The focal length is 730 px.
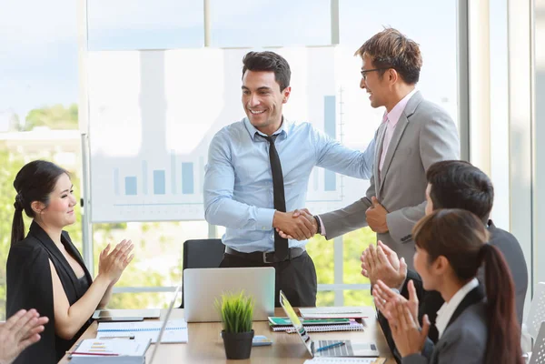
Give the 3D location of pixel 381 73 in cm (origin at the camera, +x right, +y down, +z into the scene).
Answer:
(53, -53, 355)

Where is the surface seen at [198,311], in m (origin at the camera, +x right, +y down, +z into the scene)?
(-0.32, 0.55, 3.13)

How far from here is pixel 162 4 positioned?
17.5ft

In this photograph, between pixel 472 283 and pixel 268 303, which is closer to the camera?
pixel 472 283

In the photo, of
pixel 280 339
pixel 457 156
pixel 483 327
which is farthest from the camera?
pixel 457 156

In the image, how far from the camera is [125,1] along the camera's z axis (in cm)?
535

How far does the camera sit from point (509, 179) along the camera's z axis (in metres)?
4.43

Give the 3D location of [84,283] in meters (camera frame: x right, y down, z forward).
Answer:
(-0.88, 0.48, 3.43)

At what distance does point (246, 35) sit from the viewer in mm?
5348

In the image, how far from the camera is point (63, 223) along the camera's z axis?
3.38 m

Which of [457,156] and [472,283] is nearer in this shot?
[472,283]

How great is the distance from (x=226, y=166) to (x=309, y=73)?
56.2 inches

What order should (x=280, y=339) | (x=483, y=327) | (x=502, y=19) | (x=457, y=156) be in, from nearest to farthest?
(x=483, y=327) < (x=280, y=339) < (x=457, y=156) < (x=502, y=19)

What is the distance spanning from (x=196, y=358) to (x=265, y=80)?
1828mm

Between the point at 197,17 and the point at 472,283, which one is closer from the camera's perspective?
the point at 472,283

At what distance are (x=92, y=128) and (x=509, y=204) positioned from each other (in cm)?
280

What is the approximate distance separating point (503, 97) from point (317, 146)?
1374 mm

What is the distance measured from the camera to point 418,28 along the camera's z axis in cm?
534

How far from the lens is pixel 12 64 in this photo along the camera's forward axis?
17.7 feet

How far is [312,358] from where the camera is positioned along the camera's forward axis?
8.32 feet

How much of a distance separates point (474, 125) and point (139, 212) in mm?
2428

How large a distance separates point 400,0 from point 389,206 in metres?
2.33

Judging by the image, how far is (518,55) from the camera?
428cm
